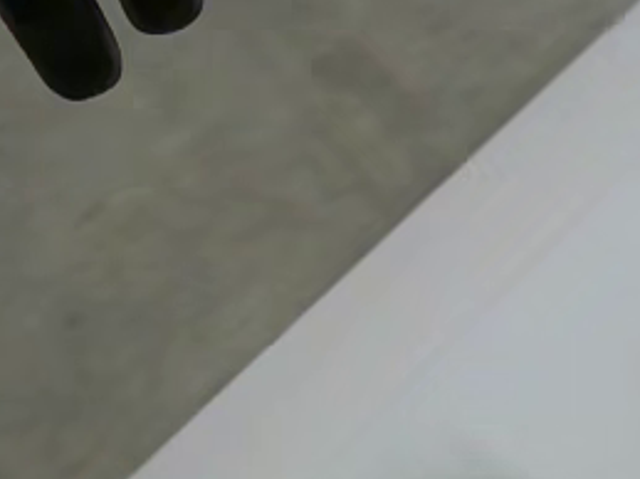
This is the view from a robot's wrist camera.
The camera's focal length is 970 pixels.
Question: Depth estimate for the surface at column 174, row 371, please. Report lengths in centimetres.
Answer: ~64.4cm

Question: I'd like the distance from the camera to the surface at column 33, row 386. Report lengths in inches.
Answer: ~24.2in

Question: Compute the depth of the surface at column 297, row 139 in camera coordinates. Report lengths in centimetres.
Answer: ~65.2cm

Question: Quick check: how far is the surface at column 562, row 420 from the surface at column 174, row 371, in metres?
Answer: ~0.318m

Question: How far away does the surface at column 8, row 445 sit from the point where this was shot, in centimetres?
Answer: ~61.5cm

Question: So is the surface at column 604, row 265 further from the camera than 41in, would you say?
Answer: no

